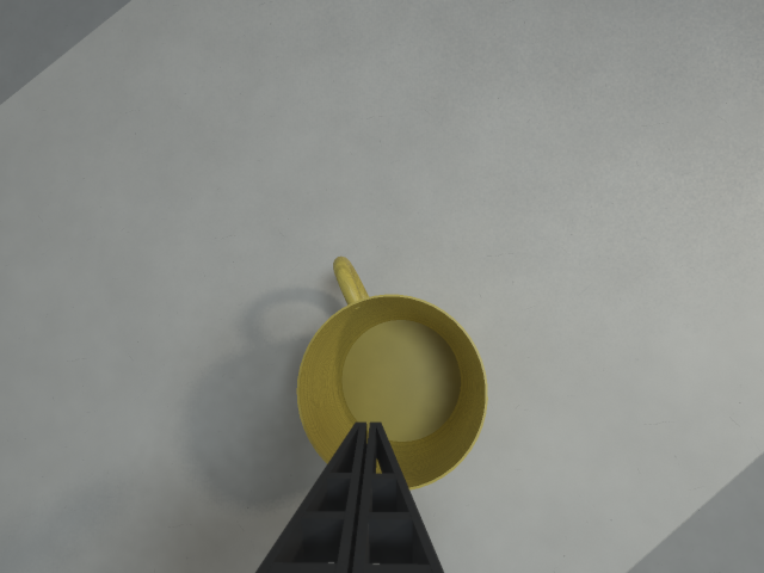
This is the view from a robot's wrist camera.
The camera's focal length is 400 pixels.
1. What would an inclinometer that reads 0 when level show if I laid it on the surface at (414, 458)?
86°
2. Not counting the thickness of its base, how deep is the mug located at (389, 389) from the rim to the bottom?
3.4 in
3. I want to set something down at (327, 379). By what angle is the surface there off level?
85°
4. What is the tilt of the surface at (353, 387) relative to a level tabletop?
0°
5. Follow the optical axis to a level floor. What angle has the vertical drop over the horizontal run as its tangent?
78°
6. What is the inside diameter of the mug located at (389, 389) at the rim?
3.8 in
